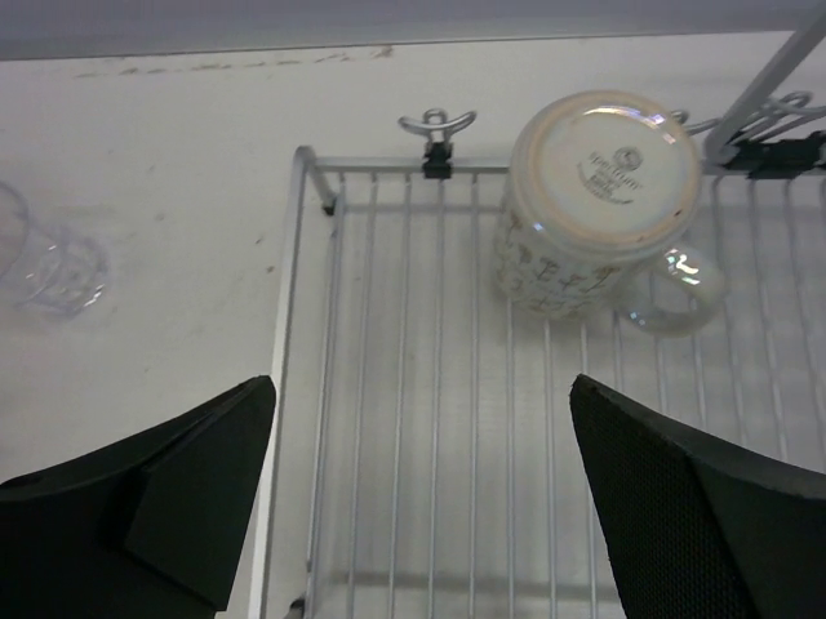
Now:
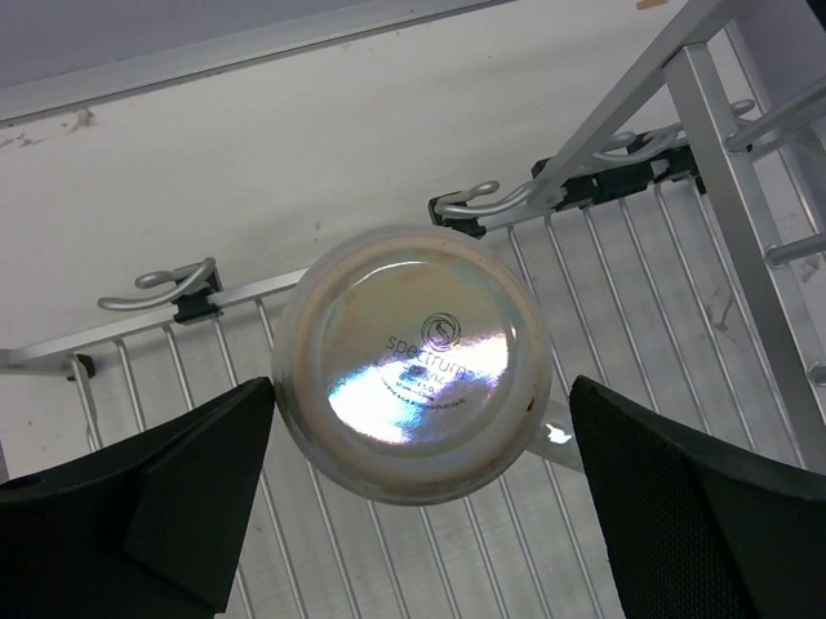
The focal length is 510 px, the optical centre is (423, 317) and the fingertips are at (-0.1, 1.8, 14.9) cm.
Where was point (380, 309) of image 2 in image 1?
[592, 134]
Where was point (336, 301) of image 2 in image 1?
[566, 119]
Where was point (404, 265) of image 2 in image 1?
[616, 111]
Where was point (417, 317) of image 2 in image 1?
[614, 146]
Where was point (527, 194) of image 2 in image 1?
[708, 133]
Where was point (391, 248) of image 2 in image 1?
[610, 98]
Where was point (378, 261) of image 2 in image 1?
[600, 103]
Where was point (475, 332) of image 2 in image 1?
[651, 164]
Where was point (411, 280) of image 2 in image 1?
[618, 122]
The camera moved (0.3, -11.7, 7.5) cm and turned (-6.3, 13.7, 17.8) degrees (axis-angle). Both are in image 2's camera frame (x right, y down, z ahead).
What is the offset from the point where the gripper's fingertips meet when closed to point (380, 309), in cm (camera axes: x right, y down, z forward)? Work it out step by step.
Match in image 1: (592, 134)
Lens distortion: small
With the camera's turn undone = (592, 134) rotated by (6.3, -13.7, -17.8) degrees = (399, 51)
Disparity in y = 51 - 309 = -258 px
Pixels from centre = 51 - 317 = -266 px
Depth = (focal length · move down - pixels from centre · move ahead) / disparity = (510 · (-11.7) - (-266) · 7.5) / (-258) = (-5967 - (-1995)) / (-258) = -3972 / (-258) = 15.4 cm
Right of the camera = (x - centre x) · depth / focal length = (380 - 423) · 15.4 / 510 = -1.3 cm
Down from the camera = (y - centre y) · depth / focal length = (309 - 317) · 15.4 / 510 = -0.2 cm
From the fingertips = (right, down, depth) - fingertips = (-1.3, -0.2, 15.4) - (-0.1, 1.8, 14.9) = (-1.2, -2.0, 0.5) cm
Between the fingers? no
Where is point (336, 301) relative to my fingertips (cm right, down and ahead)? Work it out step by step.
Match in image 1: (566, 119)
Lens distortion: small
With the camera's turn undone = (566, 119) rotated by (6.3, -13.7, -17.8) degrees = (369, 41)
Disparity in y = 41 - 301 = -260 px
Pixels from centre = 41 - 317 = -276 px
Depth = (focal length · move down - pixels from centre · move ahead) / disparity = (510 · (-11.7) - (-276) · 7.5) / (-260) = (-5967 - (-2070)) / (-260) = -3897 / (-260) = 15.0 cm
Right of the camera = (x - centre x) · depth / focal length = (336 - 423) · 15.0 / 510 = -2.6 cm
Down from the camera = (y - centre y) · depth / focal length = (301 - 317) · 15.0 / 510 = -0.5 cm
From the fingertips = (right, down, depth) - fingertips = (-2.6, -0.5, 15.0) - (-0.1, 1.8, 14.9) = (-2.5, -2.3, 0.1) cm
Between the fingers? no
